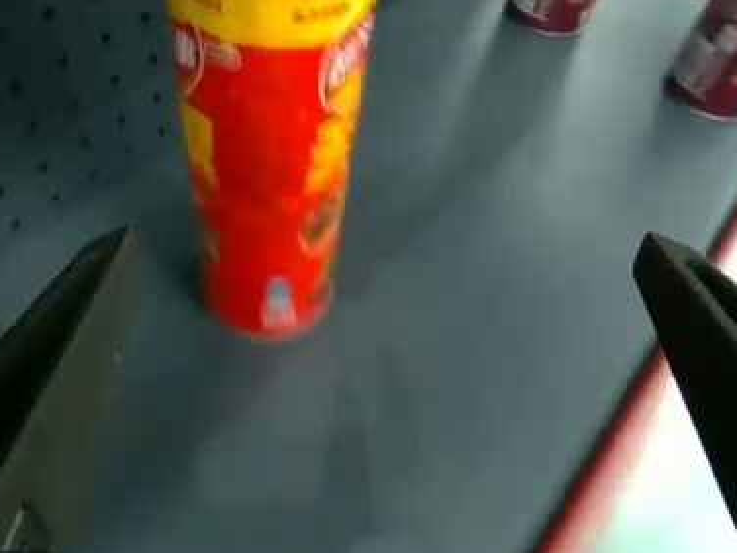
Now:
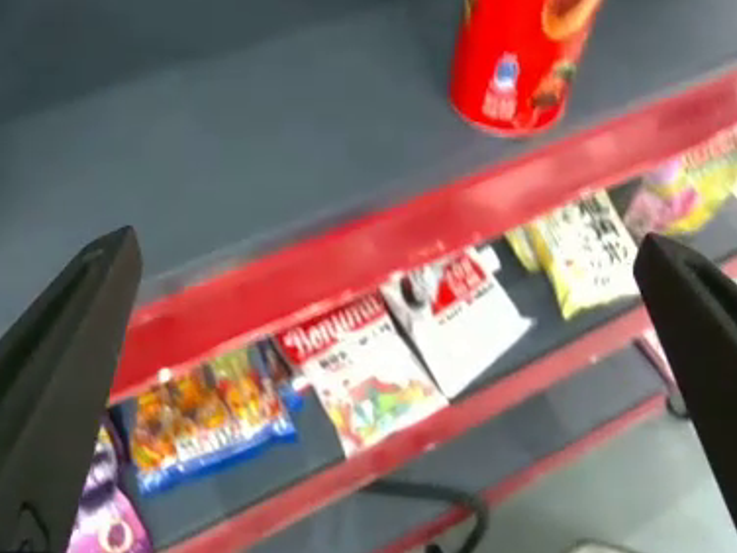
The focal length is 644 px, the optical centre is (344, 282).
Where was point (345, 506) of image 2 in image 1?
out of view
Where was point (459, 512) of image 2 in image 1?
out of view
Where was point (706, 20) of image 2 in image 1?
[594, 322]
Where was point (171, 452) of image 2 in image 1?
out of view
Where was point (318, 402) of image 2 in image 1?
out of view
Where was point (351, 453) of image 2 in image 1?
out of view
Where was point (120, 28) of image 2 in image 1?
out of view
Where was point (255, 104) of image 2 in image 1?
out of view
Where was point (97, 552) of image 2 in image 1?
out of view
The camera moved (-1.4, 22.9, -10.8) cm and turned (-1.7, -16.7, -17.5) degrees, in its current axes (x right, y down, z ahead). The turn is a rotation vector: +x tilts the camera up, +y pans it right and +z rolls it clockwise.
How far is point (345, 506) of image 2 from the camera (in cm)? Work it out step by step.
In image 1: out of view, so can't triangulate
Estimated depth ≈ 101.3 cm
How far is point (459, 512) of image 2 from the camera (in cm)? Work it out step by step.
In image 1: out of view, so can't triangulate
Estimated depth ≈ 102.1 cm
